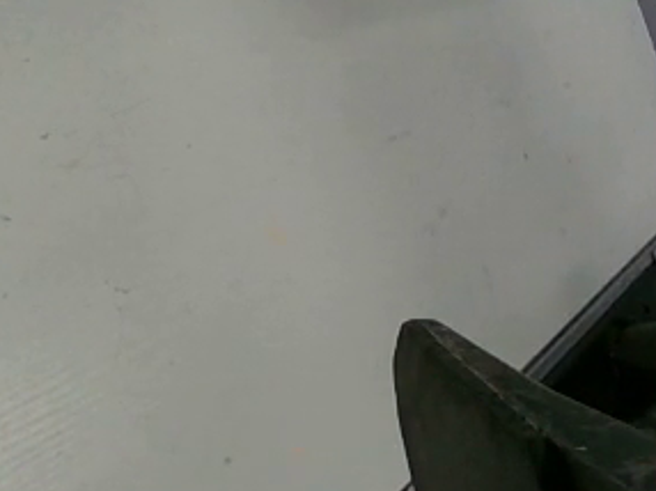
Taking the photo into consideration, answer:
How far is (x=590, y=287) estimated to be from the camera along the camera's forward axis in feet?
2.031

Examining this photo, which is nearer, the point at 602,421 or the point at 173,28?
the point at 602,421

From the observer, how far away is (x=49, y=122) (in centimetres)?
33.9

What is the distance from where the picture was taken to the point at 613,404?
0.593 m

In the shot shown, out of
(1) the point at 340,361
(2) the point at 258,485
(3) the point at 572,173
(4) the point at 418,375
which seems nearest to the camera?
(4) the point at 418,375

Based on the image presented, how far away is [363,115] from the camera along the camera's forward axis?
478 mm

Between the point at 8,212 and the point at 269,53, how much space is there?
165mm

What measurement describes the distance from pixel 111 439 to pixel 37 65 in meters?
0.148

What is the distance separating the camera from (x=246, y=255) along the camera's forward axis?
40.4 centimetres

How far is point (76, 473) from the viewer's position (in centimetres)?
32.6

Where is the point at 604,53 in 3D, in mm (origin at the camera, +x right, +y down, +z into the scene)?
(196, -138, 686)

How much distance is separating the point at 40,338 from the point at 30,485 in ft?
0.174

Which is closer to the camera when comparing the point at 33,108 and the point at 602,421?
the point at 602,421

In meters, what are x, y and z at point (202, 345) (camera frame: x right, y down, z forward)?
(-0.053, 0.042, 0.379)

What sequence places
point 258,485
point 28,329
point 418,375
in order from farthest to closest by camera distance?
point 258,485 → point 28,329 → point 418,375

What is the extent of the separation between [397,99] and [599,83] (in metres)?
0.232

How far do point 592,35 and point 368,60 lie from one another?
0.258m

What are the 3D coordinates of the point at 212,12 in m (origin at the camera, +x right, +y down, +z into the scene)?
(-0.054, -0.107, 0.411)

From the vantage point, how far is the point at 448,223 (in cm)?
51.6

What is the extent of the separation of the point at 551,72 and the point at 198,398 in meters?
0.369

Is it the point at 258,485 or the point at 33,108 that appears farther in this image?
the point at 258,485

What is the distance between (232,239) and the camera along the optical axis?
400 millimetres

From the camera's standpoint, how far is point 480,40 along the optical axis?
22.50 inches
